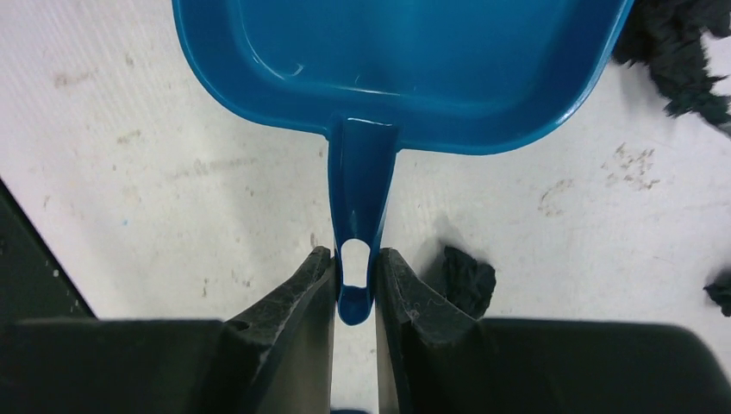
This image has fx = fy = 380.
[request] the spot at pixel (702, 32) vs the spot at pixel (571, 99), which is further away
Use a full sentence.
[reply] Comparing how far the spot at pixel (702, 32) and the spot at pixel (571, 99) are from the camera, the farther is the spot at pixel (702, 32).
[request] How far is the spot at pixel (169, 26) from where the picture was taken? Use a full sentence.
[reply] The spot at pixel (169, 26) lies at roughly 17.2 cm from the camera.
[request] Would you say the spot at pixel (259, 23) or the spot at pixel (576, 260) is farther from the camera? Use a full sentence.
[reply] As for the spot at pixel (259, 23) and the spot at pixel (576, 260), the farther away is the spot at pixel (576, 260).
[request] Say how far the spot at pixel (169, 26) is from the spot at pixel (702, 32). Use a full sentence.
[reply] The distance from the spot at pixel (169, 26) to the spot at pixel (702, 32) is 24.5 cm.
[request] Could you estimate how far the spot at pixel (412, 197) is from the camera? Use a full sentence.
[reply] The camera sees the spot at pixel (412, 197) at a depth of 21.8 cm.
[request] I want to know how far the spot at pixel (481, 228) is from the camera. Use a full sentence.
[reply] The estimated depth of the spot at pixel (481, 228) from the camera is 22.9 cm.
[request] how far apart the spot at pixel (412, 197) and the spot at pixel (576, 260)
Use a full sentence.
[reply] The vector from the spot at pixel (412, 197) to the spot at pixel (576, 260) has a length of 12.1 cm.
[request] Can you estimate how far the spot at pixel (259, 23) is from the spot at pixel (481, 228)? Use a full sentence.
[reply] The direct distance between the spot at pixel (481, 228) and the spot at pixel (259, 23) works out to 16.4 cm.
